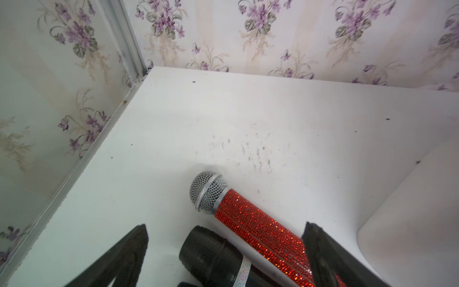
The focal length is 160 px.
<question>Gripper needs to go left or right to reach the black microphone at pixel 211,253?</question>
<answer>Left, no doubt.</answer>
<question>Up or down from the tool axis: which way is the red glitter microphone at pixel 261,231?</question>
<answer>The gripper should go down.</answer>
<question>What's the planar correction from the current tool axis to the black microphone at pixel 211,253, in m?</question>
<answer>The gripper should go 0.016m left and 0.077m down.</answer>
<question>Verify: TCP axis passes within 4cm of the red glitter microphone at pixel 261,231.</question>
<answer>No</answer>
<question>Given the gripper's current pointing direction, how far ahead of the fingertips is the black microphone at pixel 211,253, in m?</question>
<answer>0.034m from the fingertips.</answer>
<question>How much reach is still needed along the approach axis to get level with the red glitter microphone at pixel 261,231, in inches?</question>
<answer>Close to 2.1in.</answer>
